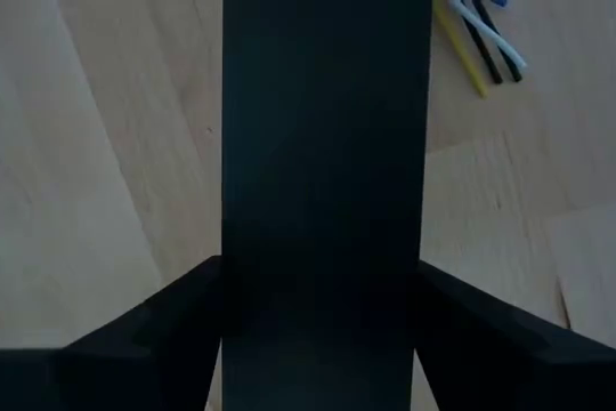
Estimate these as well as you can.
Gripper needs to face the thin black stick near (x=512, y=69). What's the shift across and up/down?
1) 3.1 inches right and 2.2 inches up
2) 3.1 inches left and 2.2 inches up
3) 3.1 inches right and 2.2 inches down
4) 3.1 inches left and 2.2 inches down
1) 3.1 inches right and 2.2 inches up
The long black strip near (x=325, y=58): nearer than 4 inches to the end effector's fingertips?
1) Yes
2) No
1) Yes
